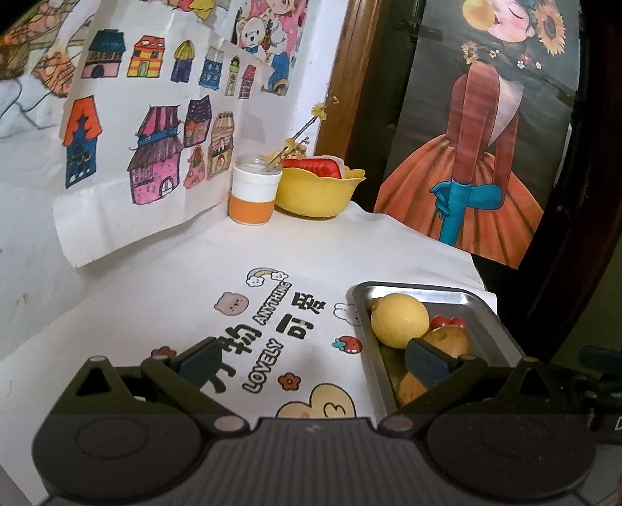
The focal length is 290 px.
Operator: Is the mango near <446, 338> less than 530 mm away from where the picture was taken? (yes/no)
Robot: Yes
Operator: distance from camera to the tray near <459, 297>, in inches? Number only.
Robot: 15.0
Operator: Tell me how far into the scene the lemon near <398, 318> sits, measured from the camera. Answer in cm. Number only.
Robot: 26.1
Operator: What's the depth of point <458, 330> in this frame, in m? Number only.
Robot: 0.247
